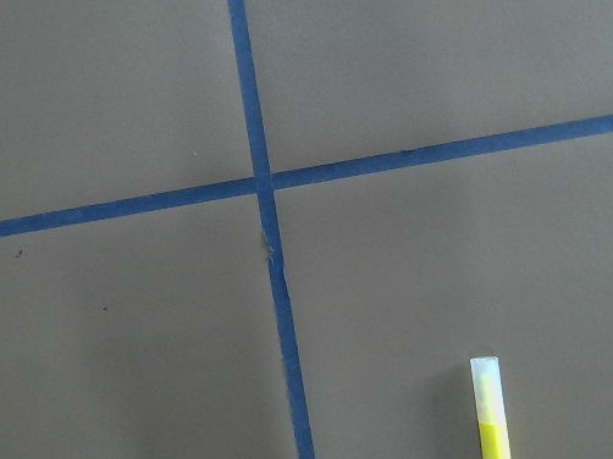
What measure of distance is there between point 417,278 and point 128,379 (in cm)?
18.6

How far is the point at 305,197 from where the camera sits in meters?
0.343

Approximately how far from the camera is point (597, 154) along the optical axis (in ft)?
1.099

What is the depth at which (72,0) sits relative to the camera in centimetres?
35.5

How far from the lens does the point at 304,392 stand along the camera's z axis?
13.31 inches

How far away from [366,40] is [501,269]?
0.158m

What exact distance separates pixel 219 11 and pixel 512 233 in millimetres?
223

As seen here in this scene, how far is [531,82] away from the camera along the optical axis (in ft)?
1.111

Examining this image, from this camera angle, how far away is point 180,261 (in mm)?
345

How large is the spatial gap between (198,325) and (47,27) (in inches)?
8.29

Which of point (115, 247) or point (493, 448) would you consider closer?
point (493, 448)

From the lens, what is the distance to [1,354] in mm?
349

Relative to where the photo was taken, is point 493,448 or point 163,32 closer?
point 493,448

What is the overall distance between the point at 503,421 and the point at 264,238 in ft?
0.575

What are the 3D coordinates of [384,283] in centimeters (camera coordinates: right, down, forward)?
(4.6, 3.3, 33.8)

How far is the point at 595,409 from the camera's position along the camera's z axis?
0.329m

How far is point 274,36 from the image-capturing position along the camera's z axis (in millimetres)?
348

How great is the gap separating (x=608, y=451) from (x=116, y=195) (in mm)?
330

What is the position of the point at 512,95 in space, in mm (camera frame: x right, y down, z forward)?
(122, -79, 339)

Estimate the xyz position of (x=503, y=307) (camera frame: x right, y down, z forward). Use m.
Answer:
(0.116, 0.046, 0.334)
